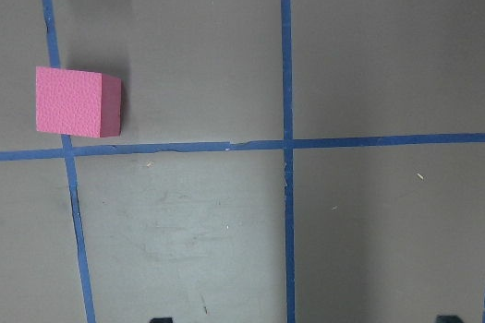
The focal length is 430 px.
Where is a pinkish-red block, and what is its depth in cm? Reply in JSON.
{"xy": [76, 101], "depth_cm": 40.3}
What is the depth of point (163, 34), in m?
0.447
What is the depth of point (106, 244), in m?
0.502
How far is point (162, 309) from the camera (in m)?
0.524
